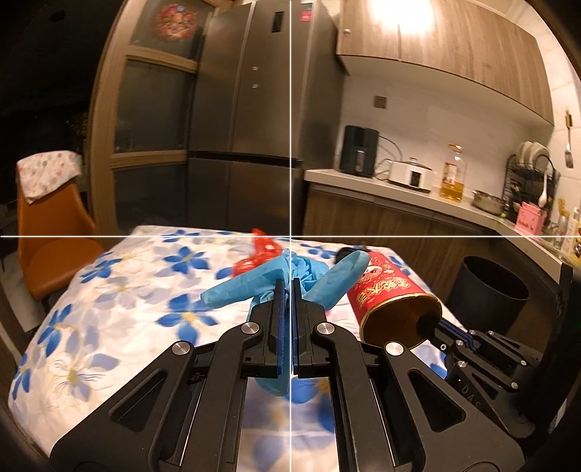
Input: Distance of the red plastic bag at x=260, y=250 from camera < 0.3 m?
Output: No
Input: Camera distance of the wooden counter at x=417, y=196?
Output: Around 0.839 m
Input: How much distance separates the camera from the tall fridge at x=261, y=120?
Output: Around 0.913 m
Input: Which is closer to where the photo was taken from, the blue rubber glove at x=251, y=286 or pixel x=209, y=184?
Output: The blue rubber glove at x=251, y=286
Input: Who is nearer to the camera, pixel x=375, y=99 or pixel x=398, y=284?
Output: Pixel x=398, y=284
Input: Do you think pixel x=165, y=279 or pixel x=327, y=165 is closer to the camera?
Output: Pixel x=165, y=279
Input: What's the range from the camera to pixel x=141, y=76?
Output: Around 0.750 m
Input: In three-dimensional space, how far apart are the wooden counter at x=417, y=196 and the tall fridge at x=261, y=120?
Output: Around 0.771 m
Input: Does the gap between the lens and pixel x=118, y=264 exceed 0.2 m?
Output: Yes
